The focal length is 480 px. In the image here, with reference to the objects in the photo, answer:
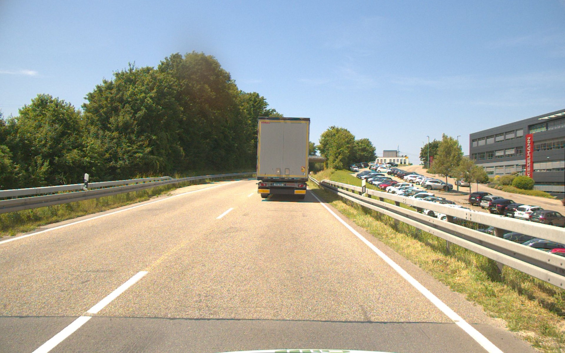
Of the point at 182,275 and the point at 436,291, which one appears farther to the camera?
the point at 182,275

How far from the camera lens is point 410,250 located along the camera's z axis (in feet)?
31.2

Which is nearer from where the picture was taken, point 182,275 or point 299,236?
point 182,275

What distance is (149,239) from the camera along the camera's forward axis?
35.7ft

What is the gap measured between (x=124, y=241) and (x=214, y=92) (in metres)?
57.4

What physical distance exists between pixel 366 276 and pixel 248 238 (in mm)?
4550

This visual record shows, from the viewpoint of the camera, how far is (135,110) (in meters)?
44.8

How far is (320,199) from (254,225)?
14.3 m

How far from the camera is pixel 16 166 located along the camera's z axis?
2938 centimetres

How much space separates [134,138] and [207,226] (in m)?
31.0

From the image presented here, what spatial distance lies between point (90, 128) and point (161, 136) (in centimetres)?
727

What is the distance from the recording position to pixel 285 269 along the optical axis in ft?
25.4

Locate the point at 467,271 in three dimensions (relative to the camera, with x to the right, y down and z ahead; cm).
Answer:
(285, 147, 749)

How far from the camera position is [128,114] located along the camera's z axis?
43.6 m

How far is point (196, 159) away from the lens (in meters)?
60.6

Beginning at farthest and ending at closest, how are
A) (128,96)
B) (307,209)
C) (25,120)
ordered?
(128,96) → (25,120) → (307,209)

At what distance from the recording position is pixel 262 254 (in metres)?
9.11

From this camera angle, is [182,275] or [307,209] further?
[307,209]

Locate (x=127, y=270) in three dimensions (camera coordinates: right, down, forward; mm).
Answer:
(-2488, 1438, 7397)

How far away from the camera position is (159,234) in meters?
11.6

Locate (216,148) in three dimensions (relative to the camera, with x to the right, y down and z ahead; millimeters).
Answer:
(-11500, -3942, 76840)

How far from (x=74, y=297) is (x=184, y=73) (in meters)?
54.9

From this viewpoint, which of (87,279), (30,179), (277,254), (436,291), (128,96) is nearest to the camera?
(436,291)
